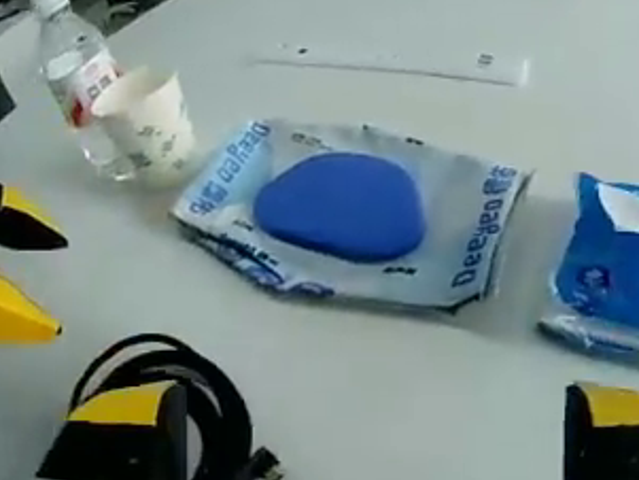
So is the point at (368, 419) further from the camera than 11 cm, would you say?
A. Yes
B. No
A. Yes
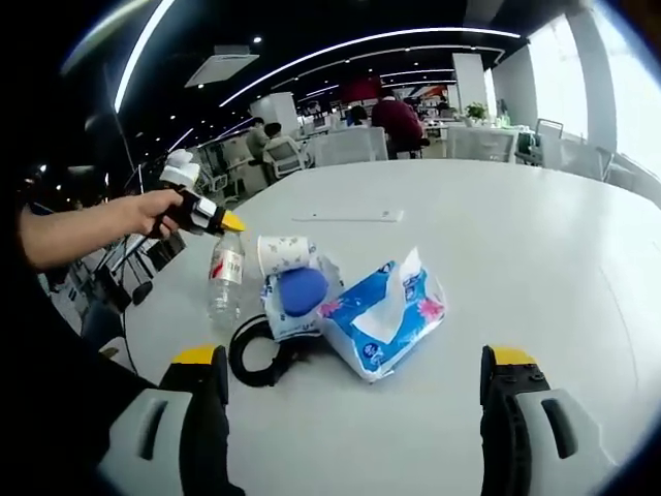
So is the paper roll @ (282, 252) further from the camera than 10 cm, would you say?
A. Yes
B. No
A. Yes
